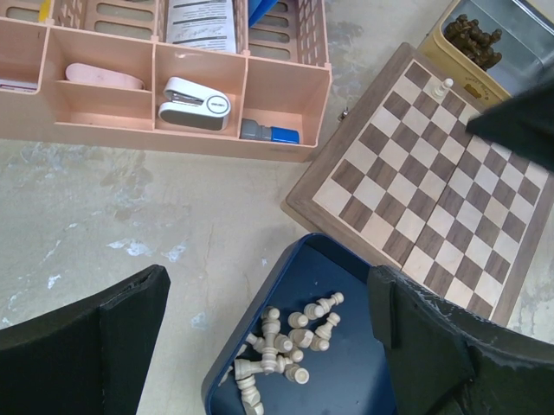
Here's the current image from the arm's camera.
[INFO] the dark blue tray at (318, 270) forward separation from the jaw tips along the gripper's pointing direction: 13.8 cm.
[INFO] end effector lateral offset to the board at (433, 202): 17.2 cm right.
[INFO] fingertip-to-dark blue tray at (318, 270) lateral offset: 3.5 cm right.
